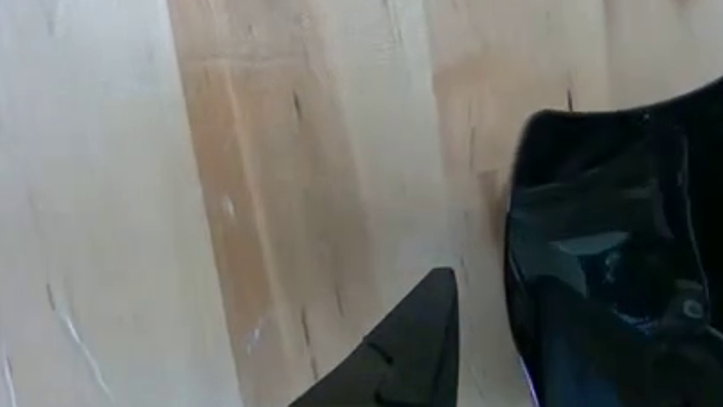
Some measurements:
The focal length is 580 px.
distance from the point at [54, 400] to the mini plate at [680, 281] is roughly 4.8in
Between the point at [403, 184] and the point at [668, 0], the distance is 3.1in.
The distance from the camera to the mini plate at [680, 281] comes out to 4.7in.
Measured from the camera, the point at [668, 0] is 5.1in away.
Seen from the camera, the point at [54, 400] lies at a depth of 4.2in.
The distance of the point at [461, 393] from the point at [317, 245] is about 1.9in.
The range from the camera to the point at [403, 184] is 4.6in.
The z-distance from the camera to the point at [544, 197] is 4.6in.
